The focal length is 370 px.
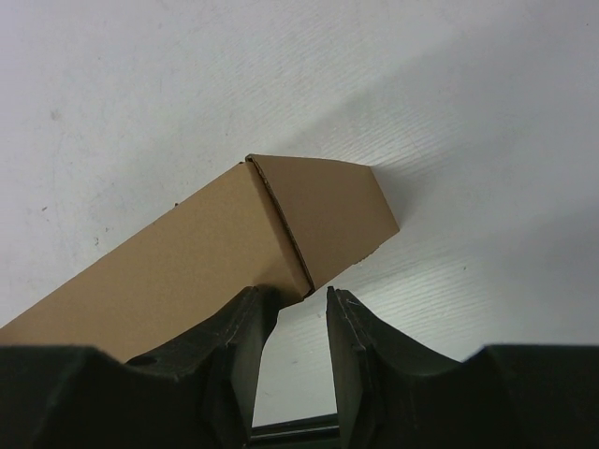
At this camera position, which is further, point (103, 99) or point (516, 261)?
point (103, 99)

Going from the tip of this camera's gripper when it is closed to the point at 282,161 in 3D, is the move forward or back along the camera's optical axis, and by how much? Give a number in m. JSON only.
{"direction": "forward", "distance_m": 0.021}

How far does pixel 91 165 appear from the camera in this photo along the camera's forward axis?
0.455 m

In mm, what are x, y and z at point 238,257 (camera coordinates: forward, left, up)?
(155, 25, -14)

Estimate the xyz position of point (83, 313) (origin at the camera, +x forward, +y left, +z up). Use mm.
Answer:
(207, 121, -51)

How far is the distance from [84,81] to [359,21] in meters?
0.339

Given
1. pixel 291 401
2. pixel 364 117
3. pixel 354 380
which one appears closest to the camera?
pixel 354 380

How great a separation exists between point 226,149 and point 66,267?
31.4 cm

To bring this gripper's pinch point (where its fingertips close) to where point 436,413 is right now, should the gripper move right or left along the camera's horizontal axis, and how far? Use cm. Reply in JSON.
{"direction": "right", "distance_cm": 1.8}

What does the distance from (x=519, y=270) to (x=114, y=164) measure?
431 mm

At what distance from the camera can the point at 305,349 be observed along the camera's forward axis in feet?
1.178

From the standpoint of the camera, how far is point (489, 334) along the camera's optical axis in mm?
286

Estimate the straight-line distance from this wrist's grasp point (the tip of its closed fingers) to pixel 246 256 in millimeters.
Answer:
19

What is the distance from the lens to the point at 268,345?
378mm

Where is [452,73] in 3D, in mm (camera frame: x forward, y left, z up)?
(274, -116, 112)

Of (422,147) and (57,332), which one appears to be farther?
(422,147)

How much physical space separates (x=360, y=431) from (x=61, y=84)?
542mm

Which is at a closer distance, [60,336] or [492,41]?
[60,336]

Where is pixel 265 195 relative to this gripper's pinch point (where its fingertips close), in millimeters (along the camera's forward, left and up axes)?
(3, 10, 30)

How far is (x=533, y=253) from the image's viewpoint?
26.6 centimetres

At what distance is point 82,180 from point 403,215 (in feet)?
1.307

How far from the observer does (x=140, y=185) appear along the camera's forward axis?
1.388 feet

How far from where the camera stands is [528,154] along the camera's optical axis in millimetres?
260

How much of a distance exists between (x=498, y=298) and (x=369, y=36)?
0.231 metres

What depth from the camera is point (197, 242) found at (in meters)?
0.164

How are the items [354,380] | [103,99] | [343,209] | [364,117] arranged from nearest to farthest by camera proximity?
[354,380] → [343,209] → [364,117] → [103,99]

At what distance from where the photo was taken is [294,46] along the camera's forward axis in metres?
0.323
